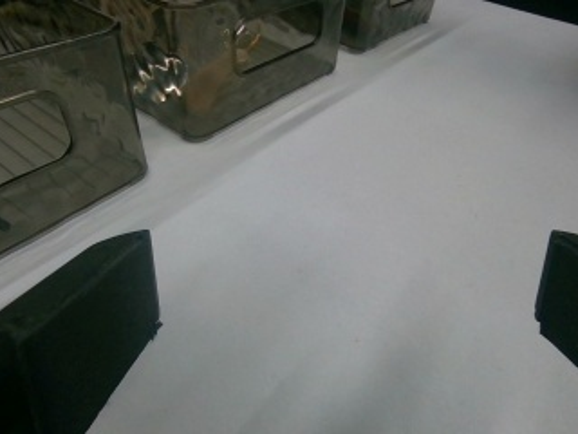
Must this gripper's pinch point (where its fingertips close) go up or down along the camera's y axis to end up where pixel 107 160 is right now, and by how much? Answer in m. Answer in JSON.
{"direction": "up", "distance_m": 0.033}

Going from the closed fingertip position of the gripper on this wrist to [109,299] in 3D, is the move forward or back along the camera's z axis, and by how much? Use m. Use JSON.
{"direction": "back", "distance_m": 0.043}

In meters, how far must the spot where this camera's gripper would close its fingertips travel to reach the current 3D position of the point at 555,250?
0.051

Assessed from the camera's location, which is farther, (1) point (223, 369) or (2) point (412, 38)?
(2) point (412, 38)

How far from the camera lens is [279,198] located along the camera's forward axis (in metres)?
0.205

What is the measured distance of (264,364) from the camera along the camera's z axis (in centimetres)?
14.3

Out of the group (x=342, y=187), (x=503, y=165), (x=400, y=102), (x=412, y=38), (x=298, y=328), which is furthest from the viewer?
(x=412, y=38)

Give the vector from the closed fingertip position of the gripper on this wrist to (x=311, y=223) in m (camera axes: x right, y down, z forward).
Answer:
(-0.005, -0.003, 0.082)

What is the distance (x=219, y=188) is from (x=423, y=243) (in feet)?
0.354

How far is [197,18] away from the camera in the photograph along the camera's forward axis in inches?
7.41

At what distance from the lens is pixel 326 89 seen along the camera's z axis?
0.292 meters

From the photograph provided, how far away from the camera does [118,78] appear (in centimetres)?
17.0

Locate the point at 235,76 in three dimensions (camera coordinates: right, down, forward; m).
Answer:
(-0.031, -0.081, 0.228)

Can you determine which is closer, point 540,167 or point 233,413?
point 233,413

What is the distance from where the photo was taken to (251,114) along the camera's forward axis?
259 millimetres

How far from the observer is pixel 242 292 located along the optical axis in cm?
16.4

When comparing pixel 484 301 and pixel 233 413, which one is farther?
pixel 484 301

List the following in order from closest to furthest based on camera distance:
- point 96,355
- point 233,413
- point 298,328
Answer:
1. point 96,355
2. point 233,413
3. point 298,328

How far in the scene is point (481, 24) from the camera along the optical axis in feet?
1.410

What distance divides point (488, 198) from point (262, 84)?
0.505 feet

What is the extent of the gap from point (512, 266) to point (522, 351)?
4.6 cm

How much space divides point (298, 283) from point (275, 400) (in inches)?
1.96

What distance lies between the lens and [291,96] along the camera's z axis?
0.920 feet

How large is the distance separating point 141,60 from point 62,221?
0.322 feet

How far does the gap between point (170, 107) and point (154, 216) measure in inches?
2.86

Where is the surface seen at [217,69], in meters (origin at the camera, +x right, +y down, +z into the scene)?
(-0.039, -0.080, 0.214)

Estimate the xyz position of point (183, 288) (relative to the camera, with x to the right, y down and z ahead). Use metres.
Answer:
(-0.043, 0.029, 0.164)
